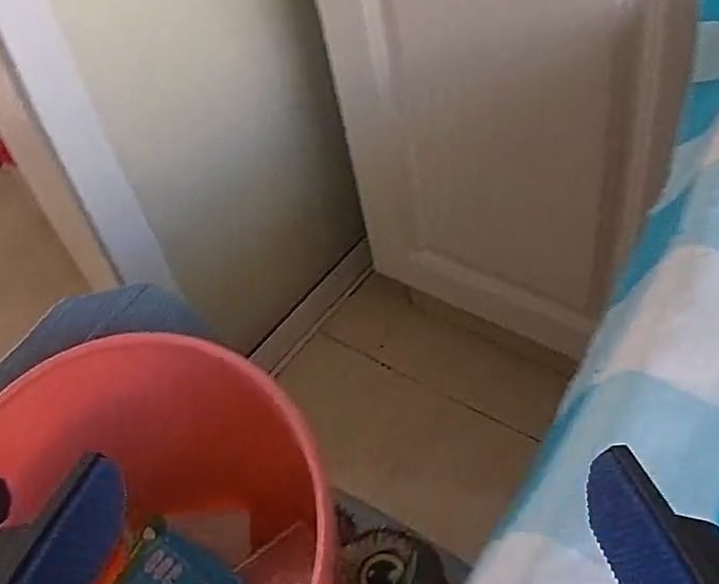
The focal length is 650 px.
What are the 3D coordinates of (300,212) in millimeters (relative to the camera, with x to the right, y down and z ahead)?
(-78, -104, 843)

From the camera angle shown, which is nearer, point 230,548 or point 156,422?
point 156,422

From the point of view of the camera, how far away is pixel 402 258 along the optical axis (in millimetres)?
819

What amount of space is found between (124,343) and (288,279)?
57.3 centimetres

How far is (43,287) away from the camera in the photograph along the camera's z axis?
1157 mm

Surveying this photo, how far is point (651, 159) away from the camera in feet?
1.57

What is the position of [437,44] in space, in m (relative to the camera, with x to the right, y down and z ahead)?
(0.069, -0.218, 0.540)

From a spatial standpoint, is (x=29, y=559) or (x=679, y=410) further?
(x=679, y=410)

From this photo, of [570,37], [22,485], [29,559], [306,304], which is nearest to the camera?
[29,559]

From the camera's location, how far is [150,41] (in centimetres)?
56.8

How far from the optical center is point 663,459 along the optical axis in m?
0.15

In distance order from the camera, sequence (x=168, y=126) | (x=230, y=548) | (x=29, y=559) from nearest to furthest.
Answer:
(x=29, y=559), (x=230, y=548), (x=168, y=126)

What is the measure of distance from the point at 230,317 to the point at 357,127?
0.30m

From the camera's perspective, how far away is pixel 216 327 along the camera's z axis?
80.7 cm

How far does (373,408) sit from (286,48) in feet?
1.53

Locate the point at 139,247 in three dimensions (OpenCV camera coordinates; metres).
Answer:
(-0.218, -0.044, 0.616)

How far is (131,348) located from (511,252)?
46.3 centimetres

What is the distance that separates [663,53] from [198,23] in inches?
17.28

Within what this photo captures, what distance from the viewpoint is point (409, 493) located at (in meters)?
0.76

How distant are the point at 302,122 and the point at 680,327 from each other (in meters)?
0.66

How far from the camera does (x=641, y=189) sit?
50.6 centimetres

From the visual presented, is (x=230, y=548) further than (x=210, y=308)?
No

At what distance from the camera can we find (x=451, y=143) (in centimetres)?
61.9
